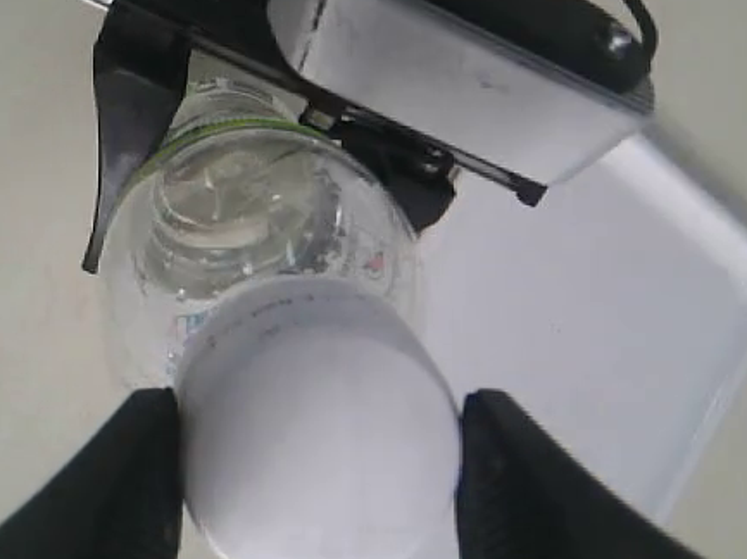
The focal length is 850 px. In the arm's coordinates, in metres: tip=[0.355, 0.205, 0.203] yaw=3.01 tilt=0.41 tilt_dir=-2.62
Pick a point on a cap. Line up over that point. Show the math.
Cap: pixel (314, 466)
Spot straight below the gripper: (116, 239)
Offset right in the image ≈ -0.009 m (measured parallel to the ground, though from here the point appears right of the landing spot)
Offset up in the image ≈ 0.009 m (measured parallel to the ground, though from here the point appears below the landing spot)
Image right, in the arm's axes = (cos(yaw), sin(yaw)) = (cos(3.01), sin(3.01)) = (-0.991, 0.131)
Image up, in the arm's axes = (-sin(yaw), cos(yaw)) = (-0.131, -0.991)
Move = offset right · image right + offset up · image up = -0.009 · (-0.991, 0.131) + 0.009 · (-0.131, -0.991) = (0.008, -0.010) m
Goal = tip + move = (0.355, 0.205) + (0.008, -0.010) = (0.363, 0.195) m
Length of the move = √(0.008² + (-0.010)²) = 0.013 m
Lined up before moving (within 0.02 m)? 0.013 < 0.02, so yes
